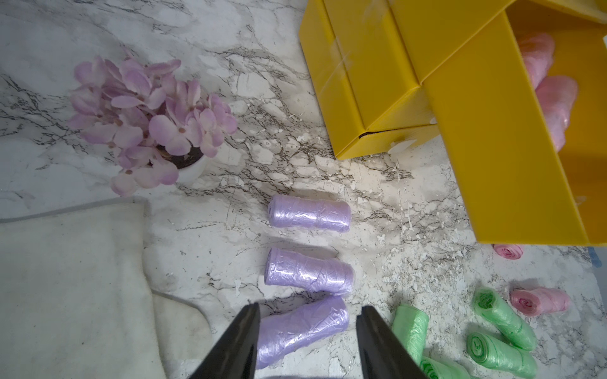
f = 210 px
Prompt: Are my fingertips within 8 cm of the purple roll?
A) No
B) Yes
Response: A

